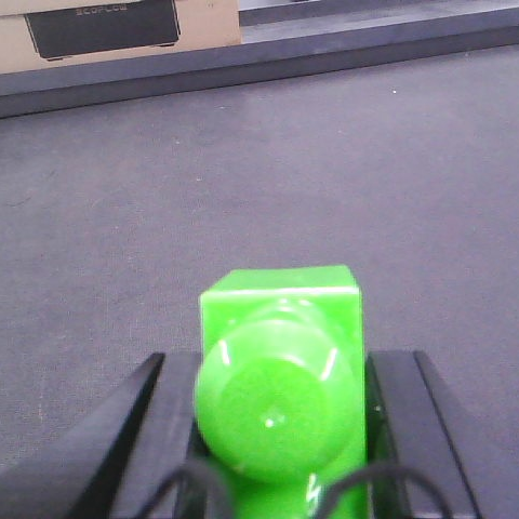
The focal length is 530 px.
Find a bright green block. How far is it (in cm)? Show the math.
Position in the image: (281, 377)
Edge pixels: (194, 395), (363, 391)
Size in the image = √((363 − 194)² + (395 − 391)²) = 169 px
Real size ≈ 2.9 cm
Depth = focal length × real size / size in the image = 530 × 2.9 / 169 = 9.1 cm
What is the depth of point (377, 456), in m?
0.10
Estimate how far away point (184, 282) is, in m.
0.63
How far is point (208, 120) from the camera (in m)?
0.93
